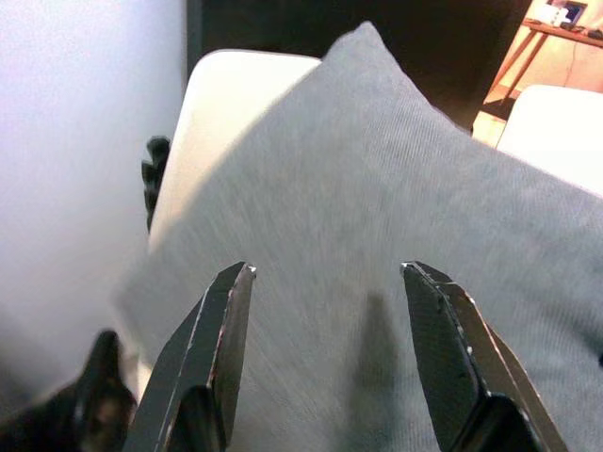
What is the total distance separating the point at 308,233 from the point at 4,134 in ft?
1.598

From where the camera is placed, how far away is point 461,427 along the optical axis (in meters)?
0.075

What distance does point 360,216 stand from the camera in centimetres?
17.1

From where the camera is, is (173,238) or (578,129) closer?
(173,238)

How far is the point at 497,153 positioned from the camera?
0.173m

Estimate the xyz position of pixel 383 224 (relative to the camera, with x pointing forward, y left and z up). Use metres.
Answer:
(0.159, -0.033, 0.000)

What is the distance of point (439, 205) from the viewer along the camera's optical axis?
0.536 ft

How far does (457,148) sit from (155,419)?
0.151m

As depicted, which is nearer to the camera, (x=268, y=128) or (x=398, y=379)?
(x=398, y=379)

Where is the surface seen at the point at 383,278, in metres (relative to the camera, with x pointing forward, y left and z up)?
(0.134, -0.027, -0.019)

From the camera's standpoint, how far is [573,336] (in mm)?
118

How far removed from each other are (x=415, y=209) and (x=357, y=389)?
0.250ft

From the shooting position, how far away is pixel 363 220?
0.168 m

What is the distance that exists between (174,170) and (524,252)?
0.414m

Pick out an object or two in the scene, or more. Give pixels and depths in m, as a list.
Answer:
- grey cloth [377, 217]: 0.165 m

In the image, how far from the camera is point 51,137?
19.77 inches

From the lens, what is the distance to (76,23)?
0.450 metres

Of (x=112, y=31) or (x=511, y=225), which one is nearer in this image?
(x=511, y=225)
